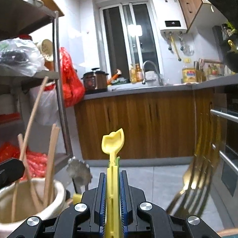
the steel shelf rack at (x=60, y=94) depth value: 28.9 in.
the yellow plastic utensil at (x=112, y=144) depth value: 6.1 in.
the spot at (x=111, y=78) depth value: 82.6 in.
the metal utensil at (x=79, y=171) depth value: 4.9 in.
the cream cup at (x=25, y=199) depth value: 5.0 in.
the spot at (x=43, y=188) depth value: 5.3 in.
